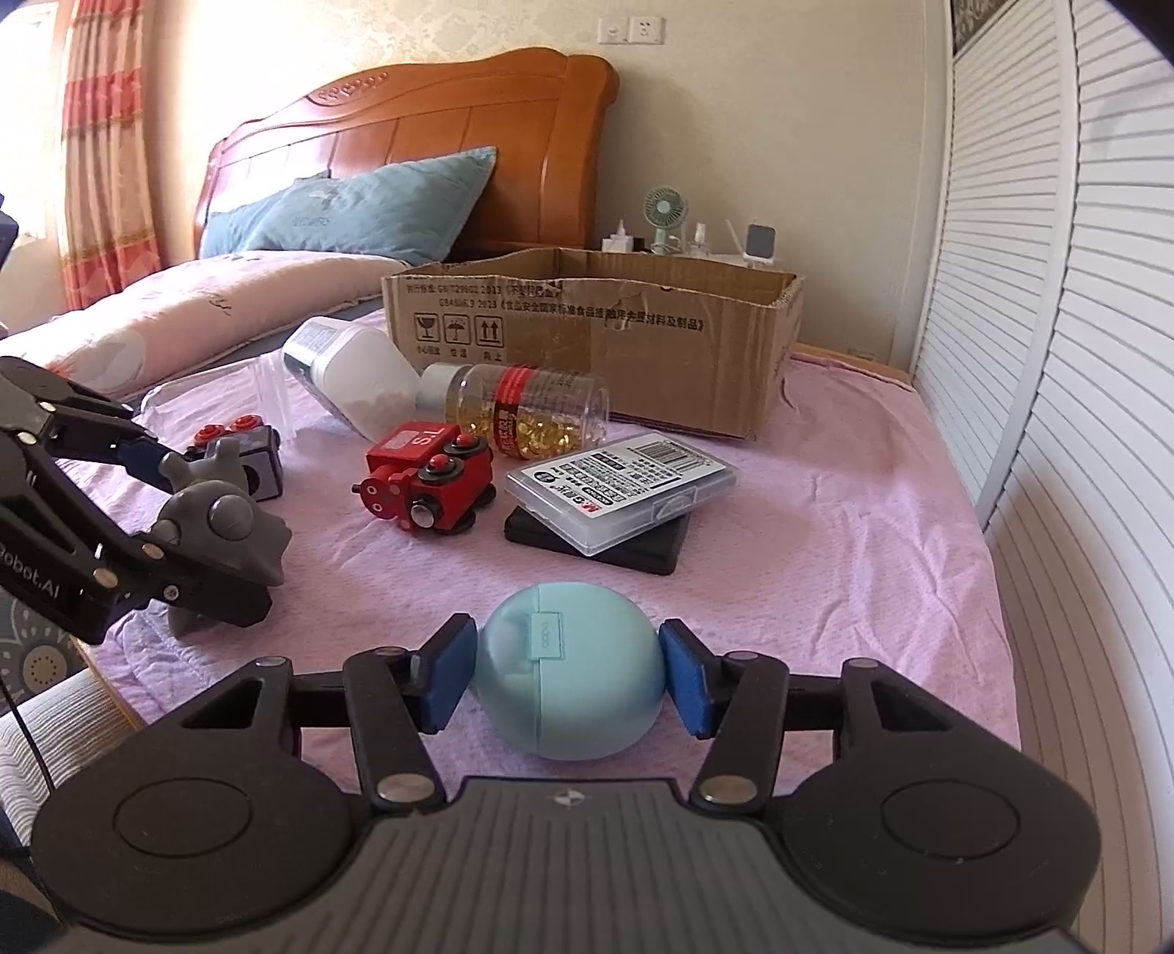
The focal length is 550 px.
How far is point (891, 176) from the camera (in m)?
0.978
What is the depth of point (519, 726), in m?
0.112
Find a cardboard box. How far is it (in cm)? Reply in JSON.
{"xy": [595, 338], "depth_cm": 29.0}
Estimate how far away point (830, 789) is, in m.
0.053
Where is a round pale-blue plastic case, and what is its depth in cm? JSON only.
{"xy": [569, 672], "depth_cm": 11.3}
